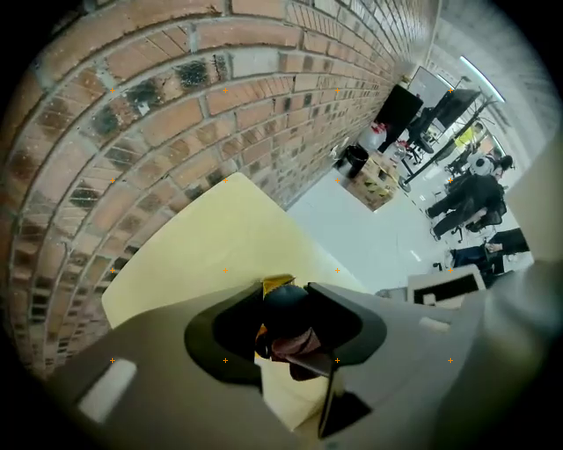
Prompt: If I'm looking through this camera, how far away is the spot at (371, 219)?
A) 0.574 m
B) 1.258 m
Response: B

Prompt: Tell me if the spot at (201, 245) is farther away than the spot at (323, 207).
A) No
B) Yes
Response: A

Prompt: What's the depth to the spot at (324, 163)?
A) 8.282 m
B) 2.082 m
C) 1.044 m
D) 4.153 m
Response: C

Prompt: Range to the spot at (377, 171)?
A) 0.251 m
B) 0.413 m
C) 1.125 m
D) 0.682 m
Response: C

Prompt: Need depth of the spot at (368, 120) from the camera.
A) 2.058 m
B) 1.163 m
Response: B

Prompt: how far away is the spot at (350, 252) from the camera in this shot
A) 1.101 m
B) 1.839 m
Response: A

